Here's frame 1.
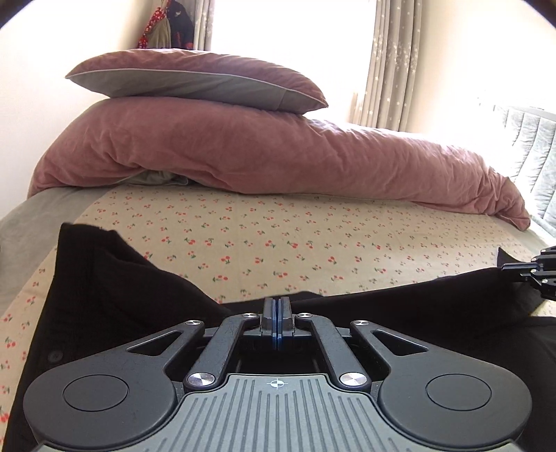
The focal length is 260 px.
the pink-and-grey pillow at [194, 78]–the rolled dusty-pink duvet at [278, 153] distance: 27.7 centimetres
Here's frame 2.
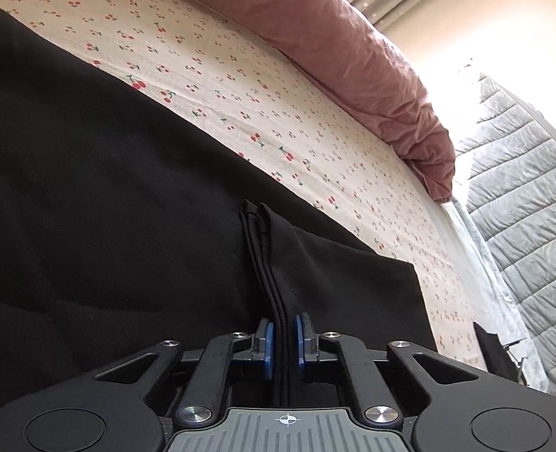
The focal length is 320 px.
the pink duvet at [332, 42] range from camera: 54.4 centimetres
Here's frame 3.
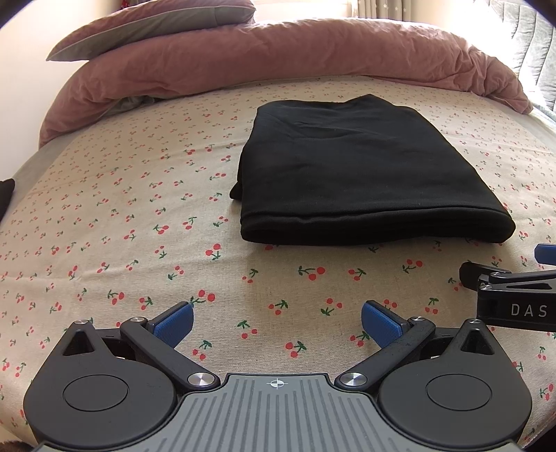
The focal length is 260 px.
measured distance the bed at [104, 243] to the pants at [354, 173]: 23.9 centimetres
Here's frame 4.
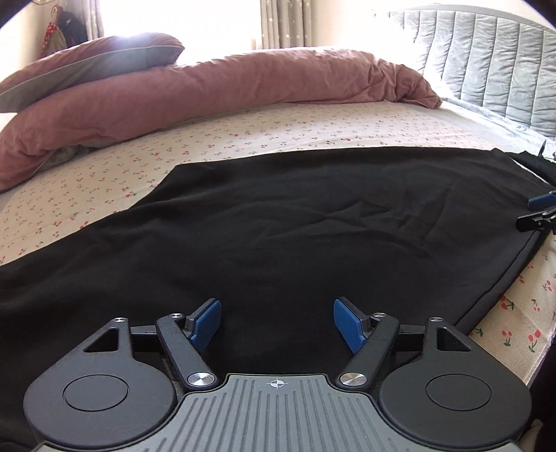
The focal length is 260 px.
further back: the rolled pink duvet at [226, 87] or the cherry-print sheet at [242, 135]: The rolled pink duvet
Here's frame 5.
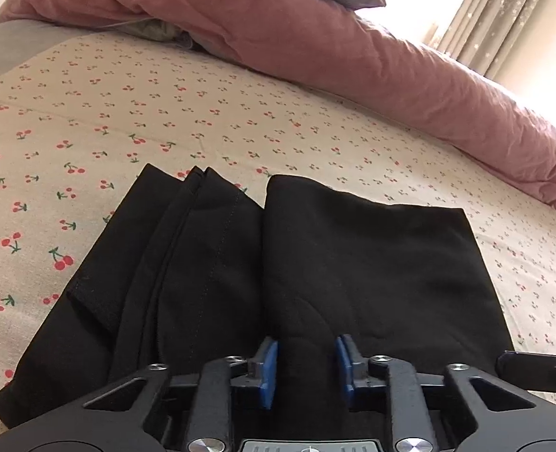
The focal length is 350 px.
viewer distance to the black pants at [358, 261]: 20.4 centimetres
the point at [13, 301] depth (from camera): 14.5 centimetres
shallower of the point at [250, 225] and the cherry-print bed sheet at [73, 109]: The point at [250, 225]
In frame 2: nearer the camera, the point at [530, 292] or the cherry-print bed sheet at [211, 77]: The cherry-print bed sheet at [211, 77]
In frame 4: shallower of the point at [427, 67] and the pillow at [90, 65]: The pillow at [90, 65]
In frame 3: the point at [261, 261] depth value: 18.5 centimetres
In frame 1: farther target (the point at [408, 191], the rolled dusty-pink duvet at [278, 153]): The point at [408, 191]
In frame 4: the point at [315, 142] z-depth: 39.9 centimetres
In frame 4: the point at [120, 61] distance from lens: 47.1 centimetres
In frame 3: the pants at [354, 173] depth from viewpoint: 20.1 centimetres
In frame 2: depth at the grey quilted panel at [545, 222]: 88.1 centimetres
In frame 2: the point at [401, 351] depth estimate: 8.3 centimetres
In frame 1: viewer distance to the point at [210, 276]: 31.3 centimetres
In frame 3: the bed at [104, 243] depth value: 21.1 centimetres
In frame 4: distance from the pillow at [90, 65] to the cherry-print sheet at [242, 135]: 51.4 centimetres
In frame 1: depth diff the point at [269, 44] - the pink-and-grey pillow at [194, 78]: 129.2 centimetres
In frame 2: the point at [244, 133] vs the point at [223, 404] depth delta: 20.0 centimetres
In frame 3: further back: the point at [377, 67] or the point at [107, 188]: The point at [377, 67]
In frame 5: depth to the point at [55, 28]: 42.4 centimetres
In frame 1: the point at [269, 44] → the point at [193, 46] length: 65.8 centimetres
